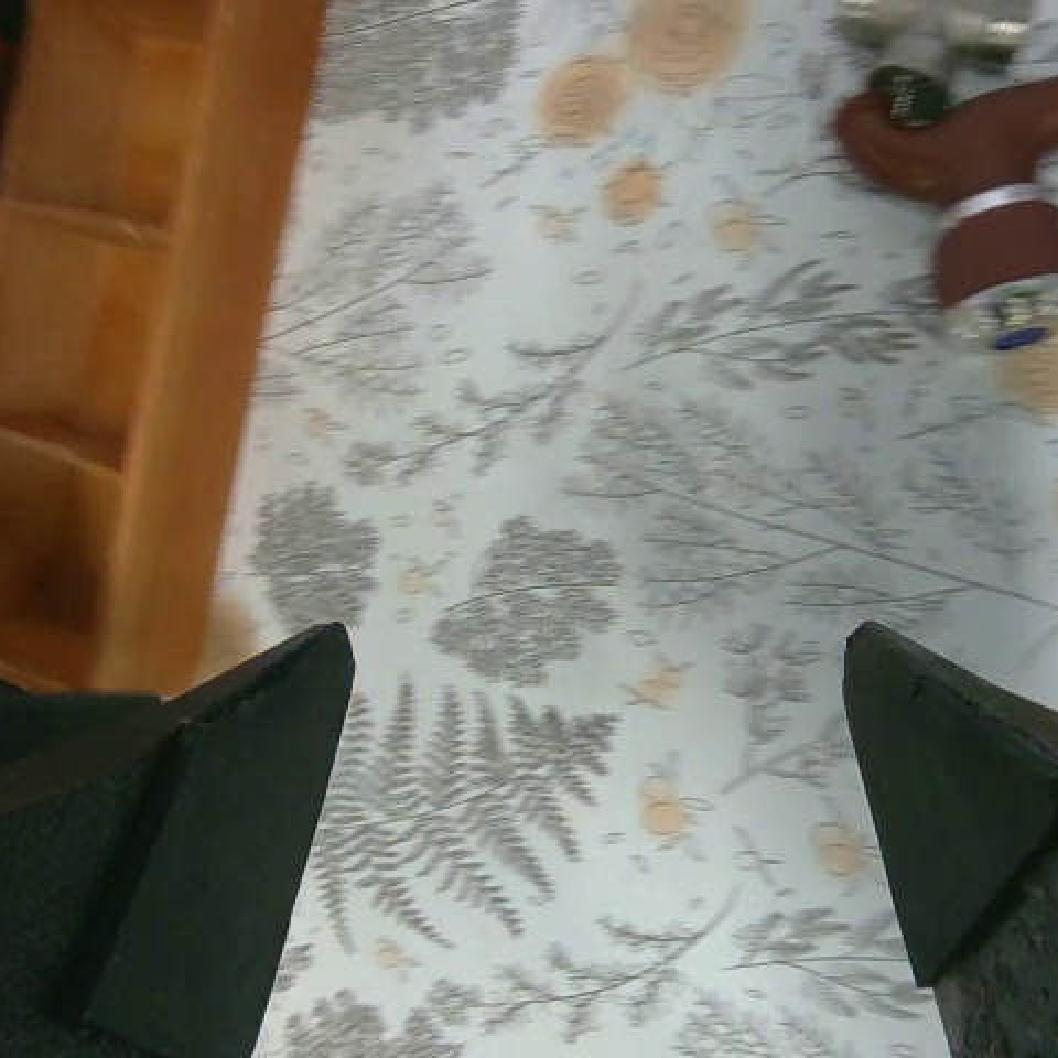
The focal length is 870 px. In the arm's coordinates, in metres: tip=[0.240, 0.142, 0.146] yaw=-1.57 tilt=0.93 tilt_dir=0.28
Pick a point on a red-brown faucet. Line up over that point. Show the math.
Red-brown faucet: at (1010, 285)
Where the gripper would land: (745, 598)
Offset right in the picture ≈ 0.075 m
Offset up in the picture ≈ 0.084 m
Picture right, in the arm's axes = (cos(yaw), sin(yaw)) = (cos(-1.57), sin(-1.57)) = (0.001, -1.000)
Picture up, in the arm's axes = (-sin(yaw), cos(yaw)) = (1.000, 0.001)
Move = offset right × picture right + offset up × picture up = 0.075 × (0.001, -1.000) + 0.084 × (1.000, 0.001) = (0.084, -0.075) m
Target = tip + move = (0.240, 0.142) + (0.084, -0.075) = (0.324, 0.067) m
Length of the move = √(0.084² + (-0.075)²) = 0.113 m
Already lined up (within 0.02 m)? 0.113 ≥ 0.02, so no
